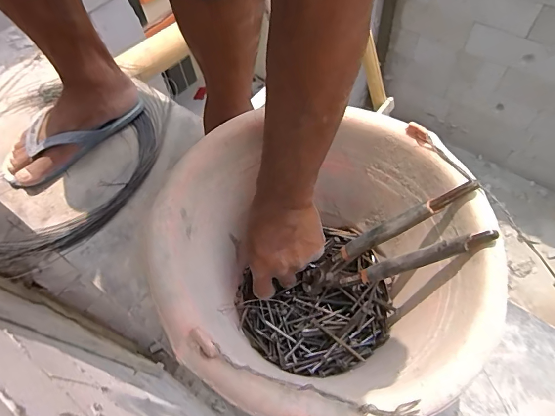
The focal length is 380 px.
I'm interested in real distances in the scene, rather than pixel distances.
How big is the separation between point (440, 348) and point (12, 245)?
0.54 m

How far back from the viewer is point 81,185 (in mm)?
591

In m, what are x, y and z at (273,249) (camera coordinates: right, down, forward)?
(-0.003, 0.041, 0.373)

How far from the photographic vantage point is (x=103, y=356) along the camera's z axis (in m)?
1.30

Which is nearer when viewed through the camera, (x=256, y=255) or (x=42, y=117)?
(x=256, y=255)

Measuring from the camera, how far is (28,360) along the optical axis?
76.0 cm

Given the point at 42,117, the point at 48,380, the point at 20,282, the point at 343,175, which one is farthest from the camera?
the point at 20,282

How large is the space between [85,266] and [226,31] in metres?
0.36

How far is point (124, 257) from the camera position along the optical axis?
52.3cm

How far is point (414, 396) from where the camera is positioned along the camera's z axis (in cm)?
24.0

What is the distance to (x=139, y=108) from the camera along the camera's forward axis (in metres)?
0.67

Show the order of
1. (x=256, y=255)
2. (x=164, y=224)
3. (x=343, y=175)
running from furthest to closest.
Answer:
(x=343, y=175) > (x=256, y=255) > (x=164, y=224)

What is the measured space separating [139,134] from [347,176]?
14.95 inches

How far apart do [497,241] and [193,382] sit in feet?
7.91

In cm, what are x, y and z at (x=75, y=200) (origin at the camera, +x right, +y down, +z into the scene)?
(-29.9, -1.1, 57.8)

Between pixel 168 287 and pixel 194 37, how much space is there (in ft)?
0.93

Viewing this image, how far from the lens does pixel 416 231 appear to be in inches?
15.59

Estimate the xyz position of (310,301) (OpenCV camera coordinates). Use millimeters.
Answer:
(40, 111, 445)

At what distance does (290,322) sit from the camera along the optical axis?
438 mm

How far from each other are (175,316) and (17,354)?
0.68 metres

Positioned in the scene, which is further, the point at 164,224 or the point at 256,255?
the point at 256,255

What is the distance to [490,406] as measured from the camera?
0.41 meters

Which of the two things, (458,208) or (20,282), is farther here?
(20,282)
